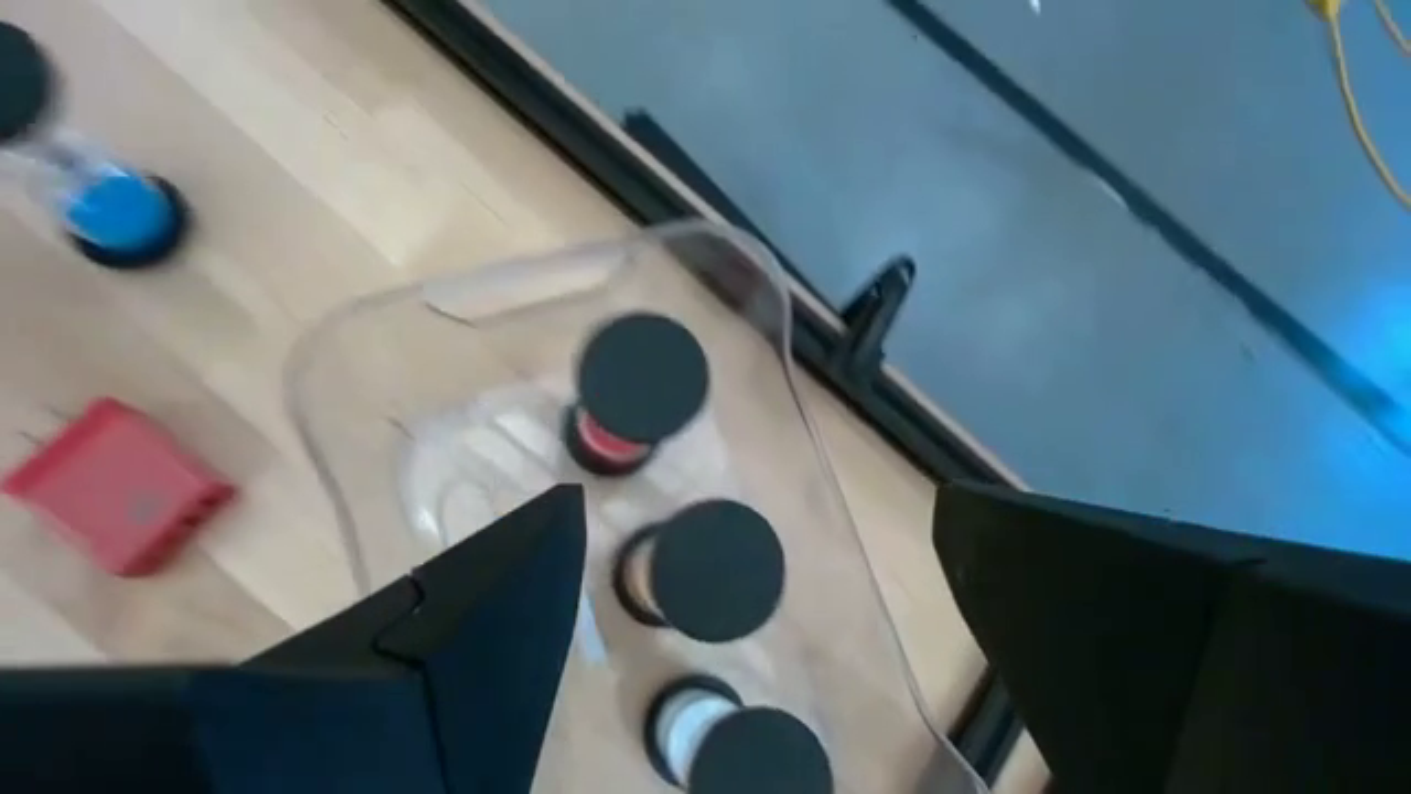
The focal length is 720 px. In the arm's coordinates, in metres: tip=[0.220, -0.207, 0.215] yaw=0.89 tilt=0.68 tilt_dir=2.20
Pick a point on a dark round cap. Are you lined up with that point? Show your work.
Dark round cap: pixel (644, 373)
Spot straight below the gripper: (651, 568)
Gap right in the image ≈ -0.005 m
Gap up in the image ≈ 0.064 m
Image right, in the arm's axes = (cos(yaw), sin(yaw)) = (cos(0.89), sin(0.89)) = (0.629, 0.777)
Image up, in the arm's axes = (-sin(yaw), cos(yaw)) = (-0.777, 0.629)
Move = gap right * image right + gap up * image up = -0.005 * (0.629, 0.777) + 0.064 * (-0.777, 0.629) = (-0.053, 0.036) m
New position = tip + move = (0.220, -0.207) + (-0.053, 0.036) = (0.167, -0.171) m
Length of the move = sqrt((-0.053)^2 + 0.036^2) = 0.064 m
Lined up (within 0.02 m)? 0.064 >= 0.02, so no
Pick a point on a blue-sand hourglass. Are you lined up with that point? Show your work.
Blue-sand hourglass: pixel (120, 206)
Spot straight below the gripper: (651, 568)
Gap right in the image ≈ -0.218 m
Gap up in the image ≈ 0.147 m
Image right, in the arm's axes = (cos(yaw), sin(yaw)) = (cos(0.89), sin(0.89)) = (0.629, 0.777)
Image up, in the arm's axes = (-sin(yaw), cos(yaw)) = (-0.777, 0.629)
Move = gap right * image right + gap up * image up = -0.218 * (0.629, 0.777) + 0.147 * (-0.777, 0.629) = (-0.251, -0.077) m
New position = tip + move = (0.220, -0.207) + (-0.251, -0.077) = (-0.031, -0.284) m
Length of the move = sqrt((-0.251)^2 + (-0.077)^2) = 0.263 m
Lined up (within 0.02 m)? 0.263 >= 0.02, so no
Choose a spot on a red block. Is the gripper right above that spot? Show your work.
Red block: pixel (111, 481)
Spot straight below the gripper: (651, 568)
Gap right in the image ≈ -0.196 m
Gap up in the image ≈ 0.032 m
Image right, in the arm's axes = (cos(yaw), sin(yaw)) = (cos(0.89), sin(0.89)) = (0.629, 0.777)
Image up, in the arm's axes = (-sin(yaw), cos(yaw)) = (-0.777, 0.629)
Move = gap right * image right + gap up * image up = -0.196 * (0.629, 0.777) + 0.032 * (-0.777, 0.629) = (-0.148, -0.132) m
New position = tip + move = (0.220, -0.207) + (-0.148, -0.132) = (0.072, -0.339) m
Length of the move = sqrt((-0.148)^2 + (-0.132)^2) = 0.198 m
Lined up (within 0.02 m)? 0.198 >= 0.02, so no
